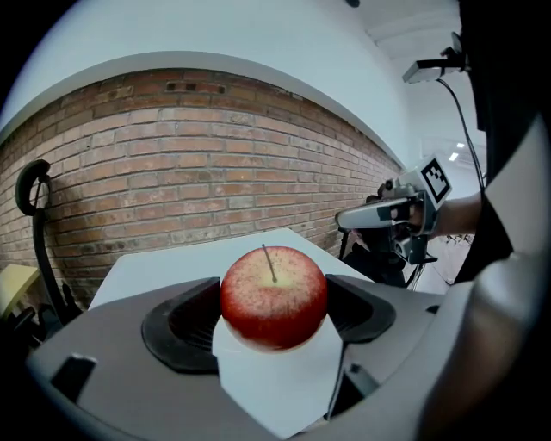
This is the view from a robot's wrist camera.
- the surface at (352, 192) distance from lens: 0.970 metres.
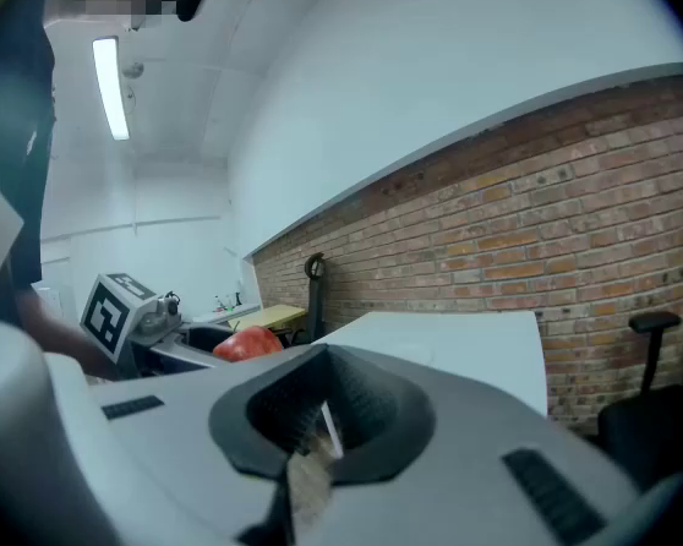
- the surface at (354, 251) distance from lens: 1.049 metres.
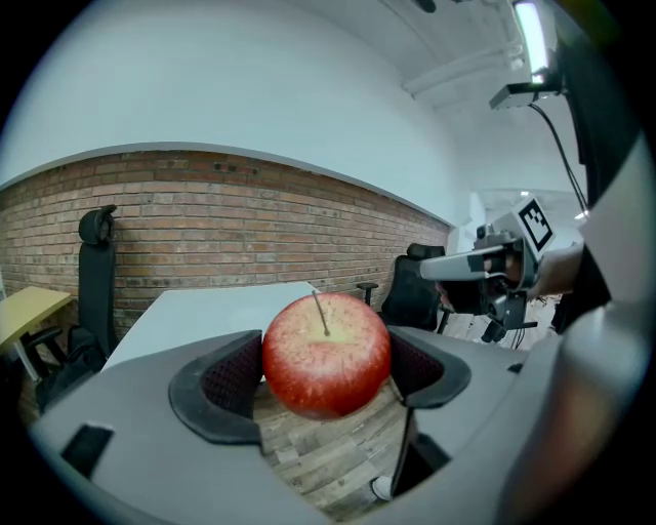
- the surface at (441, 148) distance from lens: 1.606 metres.
